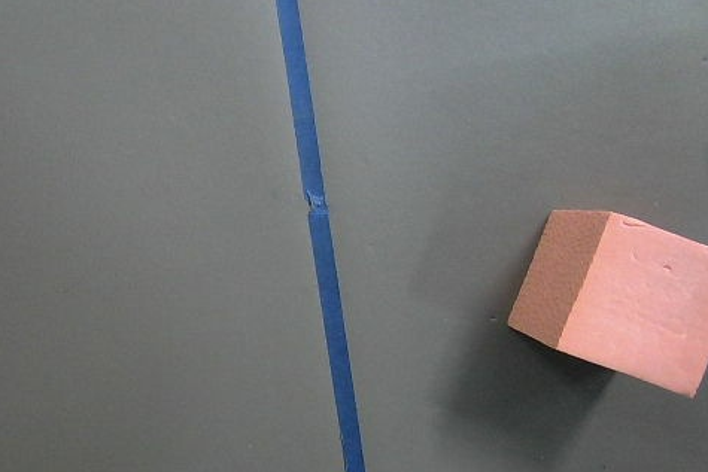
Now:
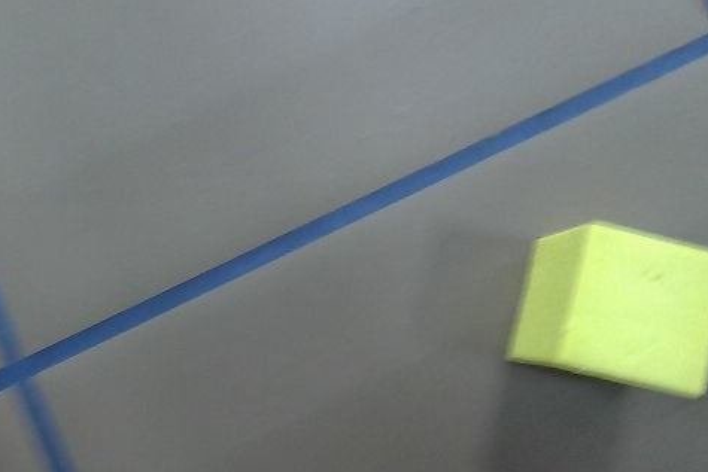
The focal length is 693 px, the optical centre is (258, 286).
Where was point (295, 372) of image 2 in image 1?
[558, 5]
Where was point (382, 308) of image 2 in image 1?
out of view
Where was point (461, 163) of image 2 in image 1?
out of view
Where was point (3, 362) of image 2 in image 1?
out of view
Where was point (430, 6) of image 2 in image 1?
out of view
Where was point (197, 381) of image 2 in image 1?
out of view
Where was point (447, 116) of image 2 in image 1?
out of view
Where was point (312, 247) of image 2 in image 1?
out of view
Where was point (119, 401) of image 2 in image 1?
out of view
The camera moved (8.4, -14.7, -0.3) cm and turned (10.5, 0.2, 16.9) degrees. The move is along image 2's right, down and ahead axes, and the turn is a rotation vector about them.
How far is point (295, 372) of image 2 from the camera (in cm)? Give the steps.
Match in image 1: (558, 5)
Lens distortion: small
With the camera's turn undone = (558, 5) rotated by (-10.5, -0.2, -16.9) degrees = (466, 75)
Disparity in y = 75 - 372 = -297 px
Pixels from centre = 75 - 286 = -211 px
Depth = (focal length * move down - pixels from centre * move ahead) / disparity = (693 * (-14.7) - (-211) * (-0.3)) / (-297) = (-10187.1 - 63.3) / (-297) = -10250.4 / (-297) = 34.5 cm
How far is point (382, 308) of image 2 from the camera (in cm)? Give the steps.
Match in image 1: out of view, so can't triangulate
Estimated depth ~ 34.6 cm
